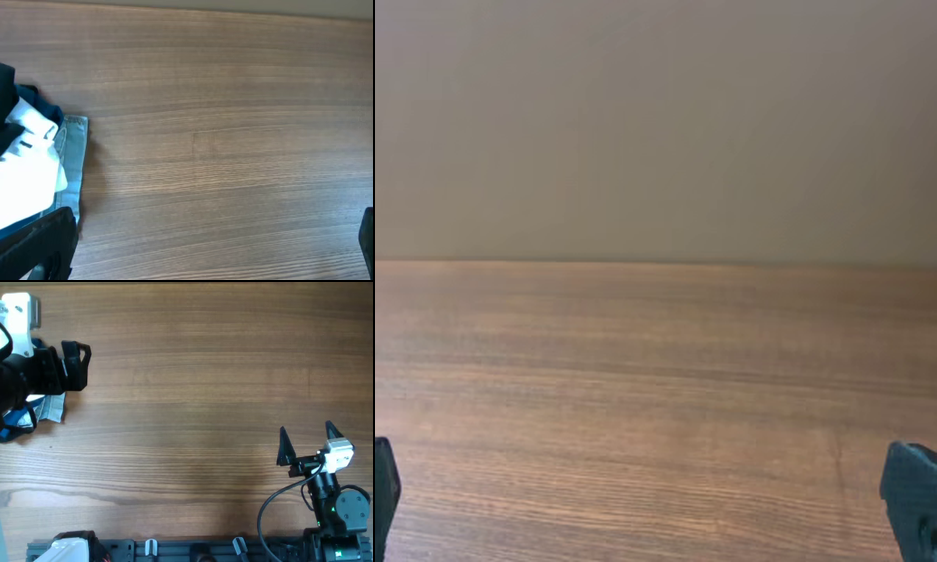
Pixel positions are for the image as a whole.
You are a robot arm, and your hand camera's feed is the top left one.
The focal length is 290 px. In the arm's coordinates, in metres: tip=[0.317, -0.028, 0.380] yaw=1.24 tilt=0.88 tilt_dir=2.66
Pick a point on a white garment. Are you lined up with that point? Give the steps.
White garment: pixel (23, 167)
Going straight down, the gripper lands at: (171, 240)
Offset right in the image ≈ -0.183 m
Offset up in the image ≈ 0.074 m
Image right, in the arm's axes = (cos(yaw), sin(yaw)) = (cos(1.24), sin(1.24)) = (0.325, 0.946)
Image up, in the arm's axes = (-sin(yaw), cos(yaw)) = (-0.946, 0.325)
Move = offset right * image right + offset up * image up = -0.183 * (0.325, 0.946) + 0.074 * (-0.946, 0.325) = (-0.129, -0.149) m
Goal = tip + move = (0.317, -0.028) + (-0.129, -0.149) = (0.188, -0.177) m
Length of the move = sqrt((-0.129)^2 + (-0.149)^2) = 0.197 m
Lined up (within 0.02 m)? 0.197 >= 0.02, so no
